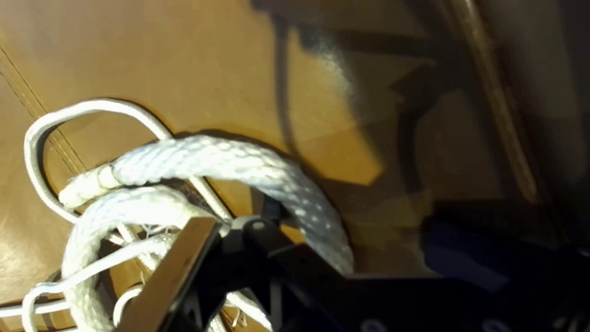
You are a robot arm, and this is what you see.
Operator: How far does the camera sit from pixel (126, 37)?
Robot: 16.6 centimeters
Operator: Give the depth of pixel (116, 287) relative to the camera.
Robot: 23.0 centimeters
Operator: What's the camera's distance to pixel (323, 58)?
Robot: 13.8 centimeters
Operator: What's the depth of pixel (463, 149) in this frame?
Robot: 13.3 centimeters
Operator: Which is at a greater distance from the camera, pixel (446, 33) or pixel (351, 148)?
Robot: Pixel (351, 148)
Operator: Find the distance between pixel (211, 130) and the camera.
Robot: 16.7 centimeters
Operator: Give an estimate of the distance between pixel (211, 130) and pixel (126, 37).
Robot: 6.2 centimeters
